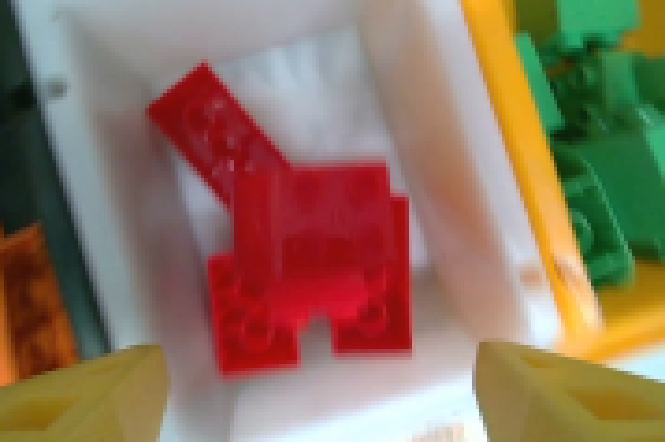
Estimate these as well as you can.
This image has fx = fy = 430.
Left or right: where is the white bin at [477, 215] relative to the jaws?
right
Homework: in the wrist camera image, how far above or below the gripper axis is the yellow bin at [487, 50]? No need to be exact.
up 6 cm
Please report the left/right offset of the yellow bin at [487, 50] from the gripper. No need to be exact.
right 5 cm
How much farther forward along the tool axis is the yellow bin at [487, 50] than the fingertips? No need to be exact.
about 6 cm
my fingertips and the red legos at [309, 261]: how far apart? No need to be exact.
about 5 cm
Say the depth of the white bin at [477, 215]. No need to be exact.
about 13 cm
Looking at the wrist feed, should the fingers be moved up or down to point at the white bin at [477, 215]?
up
